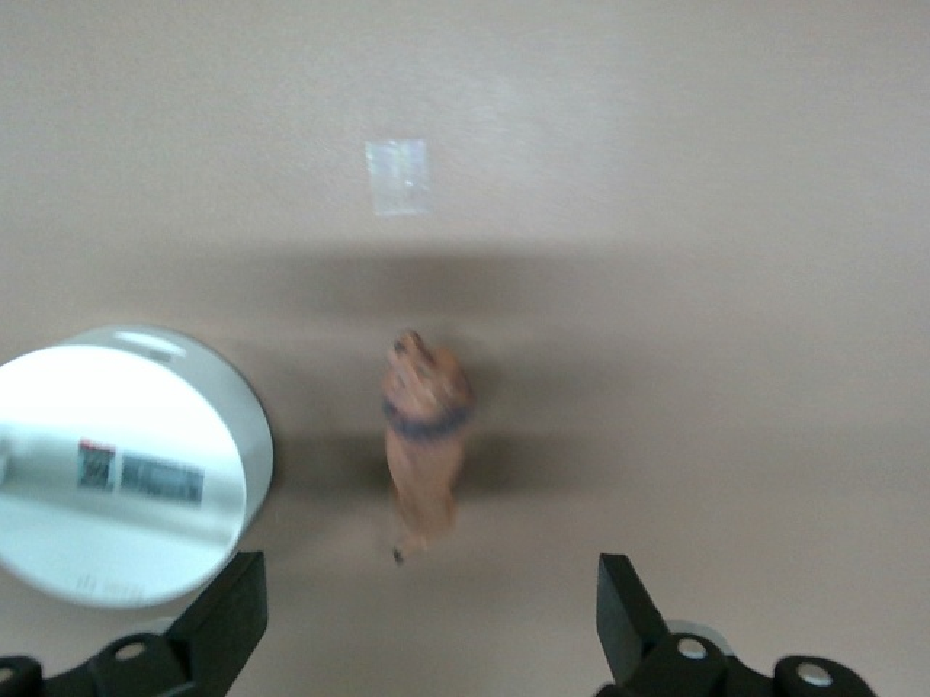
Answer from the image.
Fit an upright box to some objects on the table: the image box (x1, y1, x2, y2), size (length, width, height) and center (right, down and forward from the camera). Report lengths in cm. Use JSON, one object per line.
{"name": "brown dog figurine", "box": [382, 331, 475, 563], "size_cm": [11.8, 3.1, 7.0], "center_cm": [-1.6, 4.8, 23.3]}

